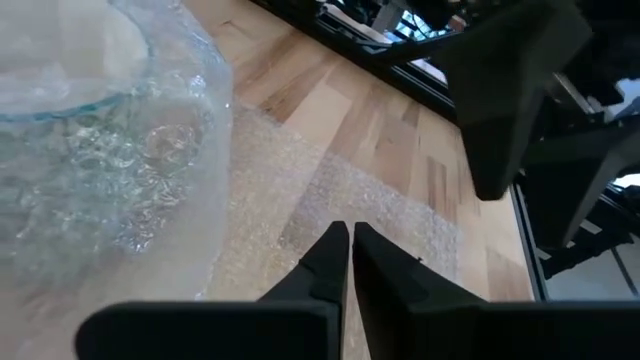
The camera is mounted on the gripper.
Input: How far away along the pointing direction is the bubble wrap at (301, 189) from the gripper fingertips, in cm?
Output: About 14.1 centimeters along the axis.
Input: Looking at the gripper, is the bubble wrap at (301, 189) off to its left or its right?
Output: My answer: left.
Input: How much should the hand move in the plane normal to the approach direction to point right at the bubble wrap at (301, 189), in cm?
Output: Go 2.7 centimeters left and 3.6 centimeters down.
